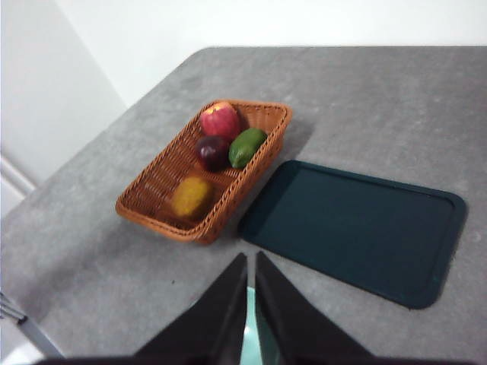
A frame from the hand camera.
The tray at <358, 228> is on the left or the right of the end effector?
Answer: right
Along the tool's pointing axis, how far past the tip is the tray at <358, 228> (centimetres)? Leave out the unit.
Answer: 28.6
